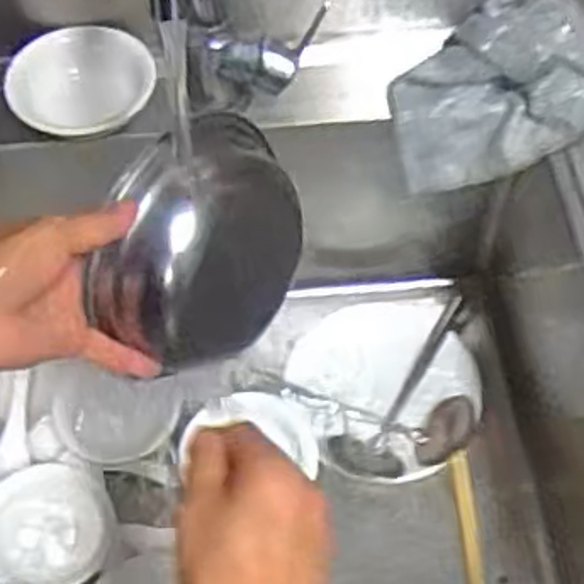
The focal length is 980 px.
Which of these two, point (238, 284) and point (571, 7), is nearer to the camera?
point (238, 284)

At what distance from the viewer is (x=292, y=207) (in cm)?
63.1

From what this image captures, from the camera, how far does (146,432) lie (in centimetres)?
84.4

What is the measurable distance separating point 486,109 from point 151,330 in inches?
13.38

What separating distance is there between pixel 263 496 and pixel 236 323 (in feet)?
0.718

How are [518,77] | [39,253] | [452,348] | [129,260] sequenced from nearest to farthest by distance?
[39,253], [129,260], [518,77], [452,348]

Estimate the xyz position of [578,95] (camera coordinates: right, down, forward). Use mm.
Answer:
(220, -151, 768)

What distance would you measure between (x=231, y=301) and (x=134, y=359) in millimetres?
76

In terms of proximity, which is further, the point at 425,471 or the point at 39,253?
the point at 425,471

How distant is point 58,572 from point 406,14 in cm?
53.1

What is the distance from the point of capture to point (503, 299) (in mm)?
985

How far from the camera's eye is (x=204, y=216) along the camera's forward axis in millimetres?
585

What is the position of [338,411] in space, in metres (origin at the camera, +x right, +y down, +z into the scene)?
(0.042, 0.108, 0.882)

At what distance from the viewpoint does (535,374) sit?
37.54 inches

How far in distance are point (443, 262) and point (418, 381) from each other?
136 mm

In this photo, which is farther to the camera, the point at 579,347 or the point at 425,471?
the point at 579,347

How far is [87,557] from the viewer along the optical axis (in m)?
0.790

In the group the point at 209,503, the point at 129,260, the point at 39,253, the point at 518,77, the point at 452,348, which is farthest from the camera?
the point at 452,348

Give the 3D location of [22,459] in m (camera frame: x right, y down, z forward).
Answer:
(-0.240, 0.149, 0.862)

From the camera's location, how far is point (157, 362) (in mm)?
602

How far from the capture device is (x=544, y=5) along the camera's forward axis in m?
0.788

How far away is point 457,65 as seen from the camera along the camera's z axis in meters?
0.774

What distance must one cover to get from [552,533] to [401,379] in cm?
21.1
